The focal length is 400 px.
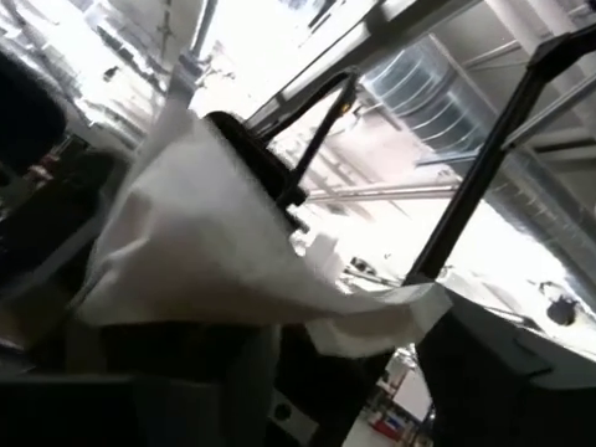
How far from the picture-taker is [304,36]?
8.869 ft

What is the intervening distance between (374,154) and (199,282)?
383.9 cm

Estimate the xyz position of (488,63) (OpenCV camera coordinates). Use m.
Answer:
(1.094, -0.915, 2.270)

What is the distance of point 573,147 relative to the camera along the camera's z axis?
257.7cm

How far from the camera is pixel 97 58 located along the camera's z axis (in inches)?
176.65

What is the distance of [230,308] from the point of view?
0.067 m

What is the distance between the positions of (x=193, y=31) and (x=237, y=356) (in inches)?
163.81

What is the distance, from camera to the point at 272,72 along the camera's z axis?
329.1 centimetres

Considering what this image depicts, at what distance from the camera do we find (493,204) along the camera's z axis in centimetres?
277.1

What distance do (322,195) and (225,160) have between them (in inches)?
180.02

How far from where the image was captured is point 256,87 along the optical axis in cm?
360.8

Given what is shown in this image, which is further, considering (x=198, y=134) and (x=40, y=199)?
(x=40, y=199)

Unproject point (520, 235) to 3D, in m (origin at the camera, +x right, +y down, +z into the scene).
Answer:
(1.609, 0.085, 2.846)

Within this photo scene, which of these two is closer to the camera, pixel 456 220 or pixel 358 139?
pixel 456 220

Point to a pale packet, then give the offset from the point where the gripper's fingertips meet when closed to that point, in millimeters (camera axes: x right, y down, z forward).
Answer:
(206, 248), offset (-27, -16, -48)

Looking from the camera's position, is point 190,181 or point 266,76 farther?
point 266,76

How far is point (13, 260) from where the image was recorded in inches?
4.40

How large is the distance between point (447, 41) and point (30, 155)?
2.575 meters
